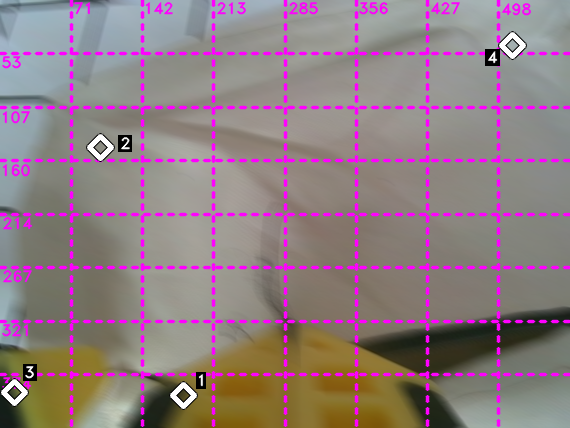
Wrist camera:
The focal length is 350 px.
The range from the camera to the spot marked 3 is 103 millimeters.
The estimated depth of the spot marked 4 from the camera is 202 millimeters.
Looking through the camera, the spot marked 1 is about 61 millimeters away.
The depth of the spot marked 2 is 210 millimeters.
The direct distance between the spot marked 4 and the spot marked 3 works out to 279 millimeters.
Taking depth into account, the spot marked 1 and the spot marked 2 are 191 millimeters apart.
